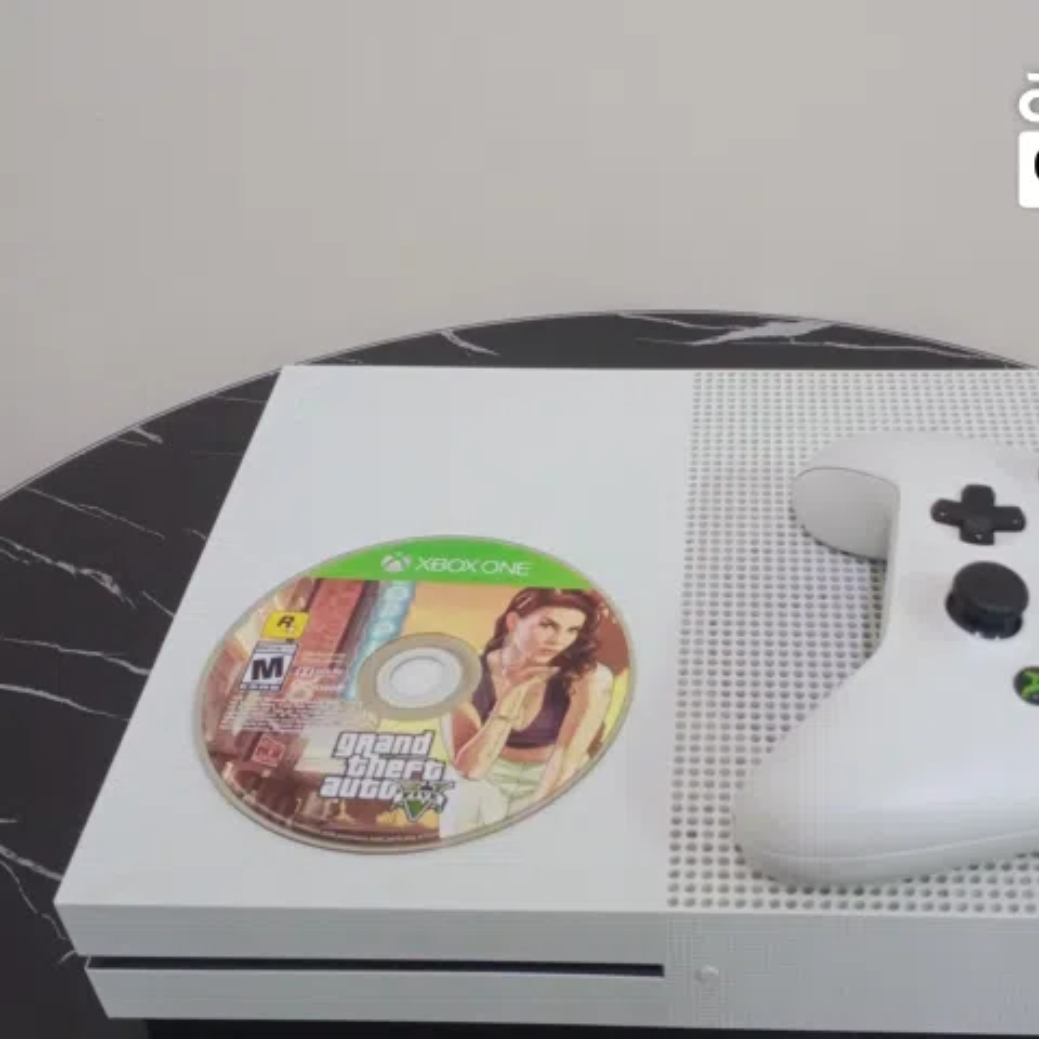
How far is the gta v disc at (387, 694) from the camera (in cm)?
41.3
